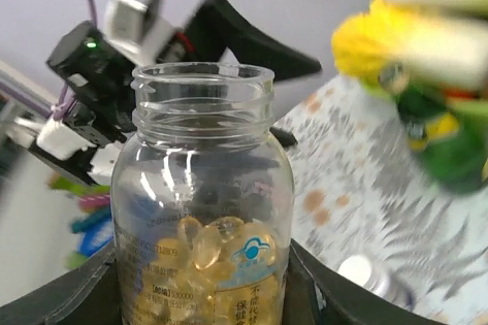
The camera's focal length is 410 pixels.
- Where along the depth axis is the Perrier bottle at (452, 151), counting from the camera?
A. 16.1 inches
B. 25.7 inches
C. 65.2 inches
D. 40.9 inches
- A
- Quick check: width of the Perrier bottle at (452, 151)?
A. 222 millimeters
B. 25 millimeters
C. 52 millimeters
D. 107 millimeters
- C
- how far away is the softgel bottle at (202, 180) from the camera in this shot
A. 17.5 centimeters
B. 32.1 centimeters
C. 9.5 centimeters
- C
